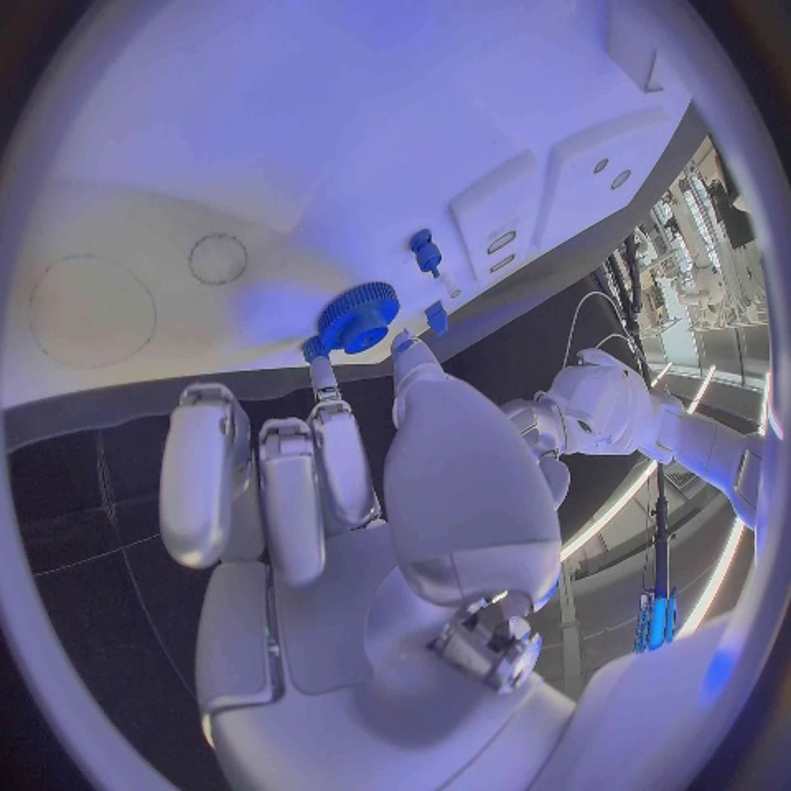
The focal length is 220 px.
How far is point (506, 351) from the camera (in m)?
0.616
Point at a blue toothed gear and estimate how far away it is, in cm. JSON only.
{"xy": [355, 320], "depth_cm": 14.3}
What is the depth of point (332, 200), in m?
0.072
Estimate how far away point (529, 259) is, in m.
0.203
